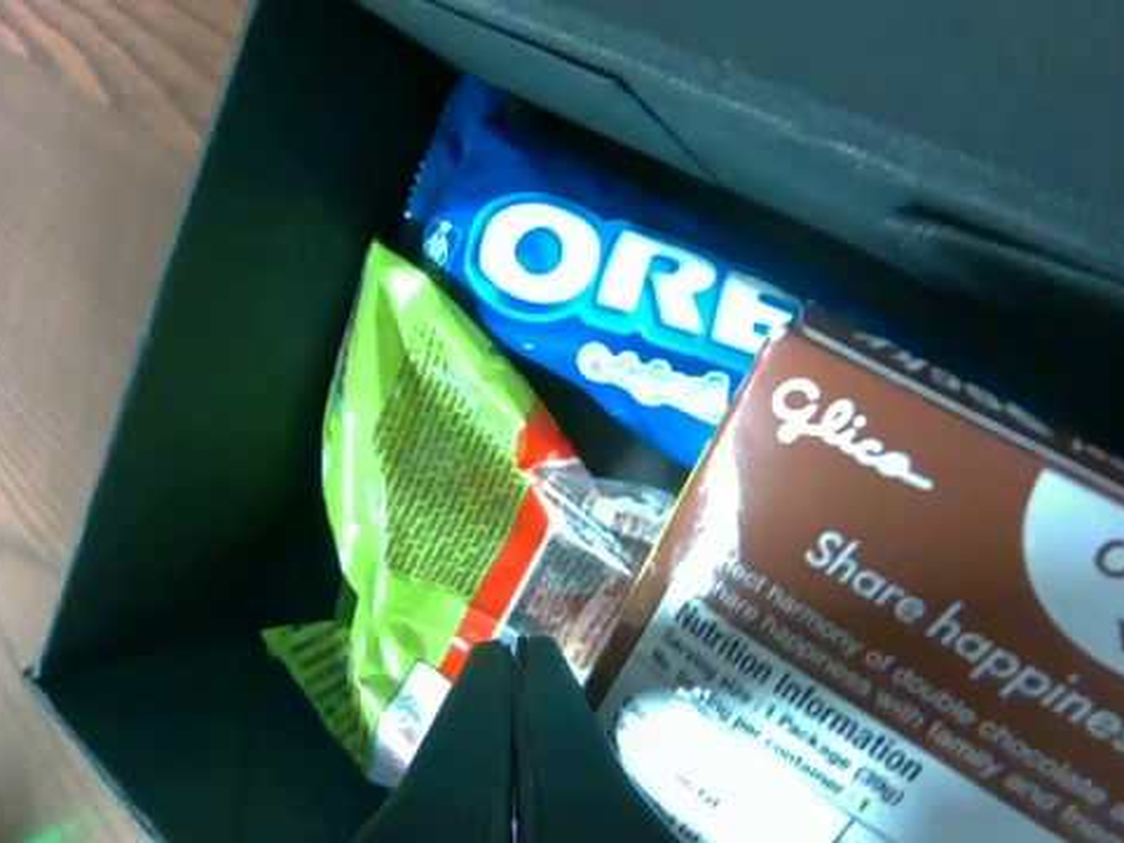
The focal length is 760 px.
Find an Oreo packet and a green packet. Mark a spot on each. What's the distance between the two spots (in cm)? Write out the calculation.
Oreo packet: at (612, 296), depth ≈ 14.8 cm
Green packet: at (492, 542), depth ≈ 17.1 cm
Difference in the image plane ≈ 5.7 cm
Depth difference = 17.1 - 14.8 = 2.3 cm
Distance = √(difference in the image plane² + depth difference²) = √(5.7² + 2.3²) = 6.1 cm
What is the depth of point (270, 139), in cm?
15.4
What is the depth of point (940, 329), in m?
0.135
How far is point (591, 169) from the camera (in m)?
0.160
